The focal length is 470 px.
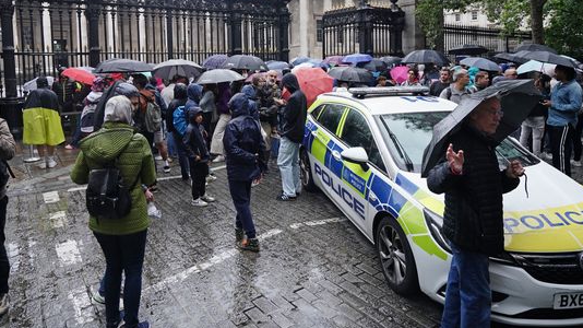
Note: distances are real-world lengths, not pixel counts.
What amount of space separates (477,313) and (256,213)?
12.7 ft

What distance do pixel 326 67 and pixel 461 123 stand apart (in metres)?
12.1

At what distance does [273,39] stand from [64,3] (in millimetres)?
7753

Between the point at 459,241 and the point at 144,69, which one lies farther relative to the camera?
the point at 144,69

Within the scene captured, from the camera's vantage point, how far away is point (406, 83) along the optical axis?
42.0ft

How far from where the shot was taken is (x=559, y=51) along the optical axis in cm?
2060

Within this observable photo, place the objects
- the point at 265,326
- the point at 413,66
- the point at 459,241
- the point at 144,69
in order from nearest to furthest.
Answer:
1. the point at 459,241
2. the point at 265,326
3. the point at 144,69
4. the point at 413,66

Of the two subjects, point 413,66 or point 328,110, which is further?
point 413,66

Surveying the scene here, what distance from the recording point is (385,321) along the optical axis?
12.7 feet

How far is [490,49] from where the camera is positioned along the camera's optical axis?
815 inches

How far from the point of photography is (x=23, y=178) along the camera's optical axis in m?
8.44

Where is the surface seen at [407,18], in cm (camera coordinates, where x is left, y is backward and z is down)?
(-461, -1891, -582)

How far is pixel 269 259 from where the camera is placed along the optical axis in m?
5.07

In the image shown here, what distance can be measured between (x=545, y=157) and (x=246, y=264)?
25.3ft

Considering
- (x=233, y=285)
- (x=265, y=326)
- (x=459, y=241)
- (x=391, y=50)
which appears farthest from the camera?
(x=391, y=50)

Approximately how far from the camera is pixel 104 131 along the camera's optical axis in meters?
3.40

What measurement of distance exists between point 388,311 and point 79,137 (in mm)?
7407

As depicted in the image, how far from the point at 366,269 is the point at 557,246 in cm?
182

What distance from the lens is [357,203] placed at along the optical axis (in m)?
5.19

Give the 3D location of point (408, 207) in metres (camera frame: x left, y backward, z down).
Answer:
(-0.98, -4.07, 0.36)

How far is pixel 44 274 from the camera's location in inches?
184

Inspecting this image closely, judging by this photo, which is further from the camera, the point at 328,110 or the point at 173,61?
the point at 173,61

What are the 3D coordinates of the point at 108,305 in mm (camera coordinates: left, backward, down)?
(1392, -3565, 1072)
